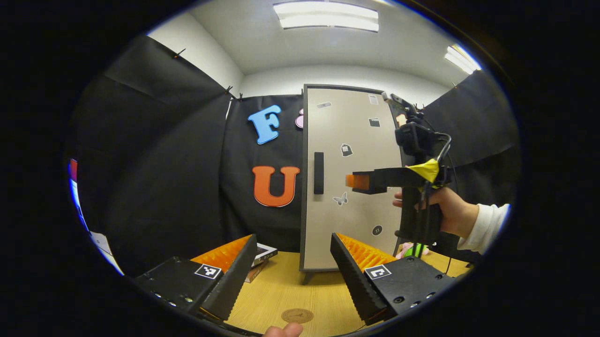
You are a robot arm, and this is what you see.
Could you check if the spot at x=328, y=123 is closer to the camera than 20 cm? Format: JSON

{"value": false}

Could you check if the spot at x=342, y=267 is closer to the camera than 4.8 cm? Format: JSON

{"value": false}

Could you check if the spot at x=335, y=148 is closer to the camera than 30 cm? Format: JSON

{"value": false}

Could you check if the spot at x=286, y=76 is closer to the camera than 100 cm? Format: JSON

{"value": false}

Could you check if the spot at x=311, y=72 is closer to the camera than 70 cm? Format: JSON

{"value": false}

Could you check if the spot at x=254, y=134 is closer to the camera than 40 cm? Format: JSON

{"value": false}

